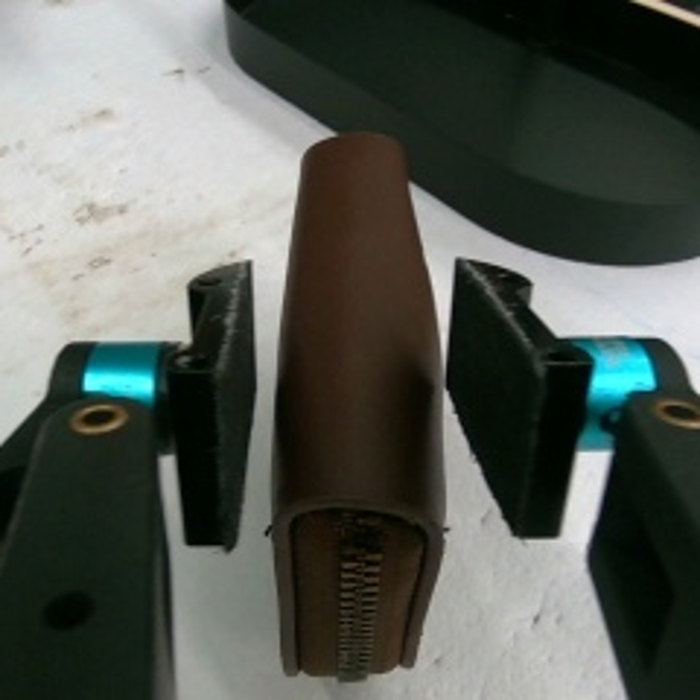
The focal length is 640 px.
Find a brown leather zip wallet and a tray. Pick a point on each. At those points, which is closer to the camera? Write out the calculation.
Brown leather zip wallet: at (357, 363), depth ≈ 10.2 cm
Tray: at (564, 220), depth ≈ 22.8 cm
Comparison: 10.2 < 22.8
Answer: brown leather zip wallet
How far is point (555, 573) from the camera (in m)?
0.16
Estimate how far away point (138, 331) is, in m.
0.22
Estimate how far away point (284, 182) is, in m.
0.27
